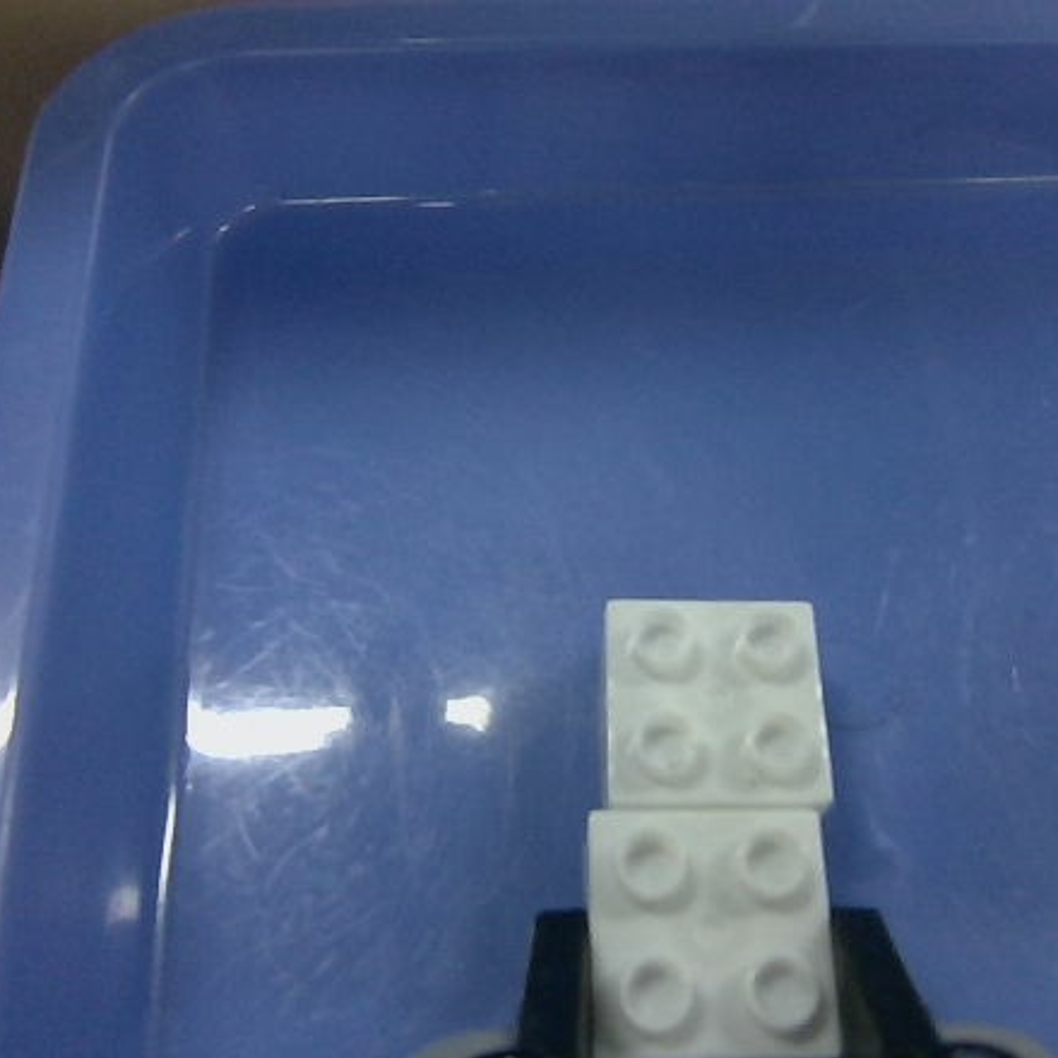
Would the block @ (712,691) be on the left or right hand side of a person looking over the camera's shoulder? right
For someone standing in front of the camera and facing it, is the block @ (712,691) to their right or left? left
